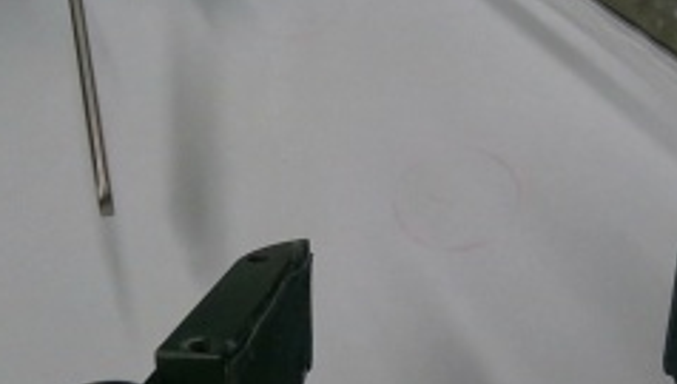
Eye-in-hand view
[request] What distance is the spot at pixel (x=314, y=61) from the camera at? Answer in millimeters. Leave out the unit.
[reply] 241
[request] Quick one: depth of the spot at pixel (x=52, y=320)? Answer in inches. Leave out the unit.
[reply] 7.6
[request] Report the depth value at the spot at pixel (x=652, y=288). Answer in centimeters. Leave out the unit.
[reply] 15.4
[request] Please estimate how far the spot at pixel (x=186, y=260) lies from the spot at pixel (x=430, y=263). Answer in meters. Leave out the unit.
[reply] 0.075
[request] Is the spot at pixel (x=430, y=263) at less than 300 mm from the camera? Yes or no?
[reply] yes
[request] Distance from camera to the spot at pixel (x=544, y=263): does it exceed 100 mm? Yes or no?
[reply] yes
